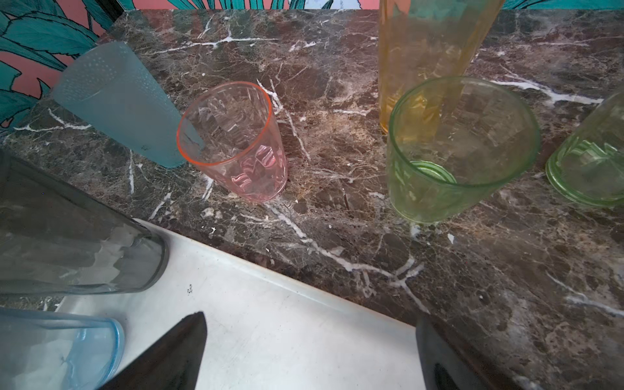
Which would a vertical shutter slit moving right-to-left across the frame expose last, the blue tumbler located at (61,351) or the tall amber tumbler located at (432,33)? The blue tumbler.
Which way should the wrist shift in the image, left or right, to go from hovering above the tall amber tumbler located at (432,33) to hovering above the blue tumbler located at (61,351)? Left.
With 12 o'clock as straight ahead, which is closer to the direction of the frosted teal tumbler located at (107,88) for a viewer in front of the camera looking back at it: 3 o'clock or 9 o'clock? 3 o'clock.
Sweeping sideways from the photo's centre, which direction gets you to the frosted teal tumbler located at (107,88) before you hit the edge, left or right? Left.
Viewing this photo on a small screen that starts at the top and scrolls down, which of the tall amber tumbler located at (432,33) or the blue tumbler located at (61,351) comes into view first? The tall amber tumbler.
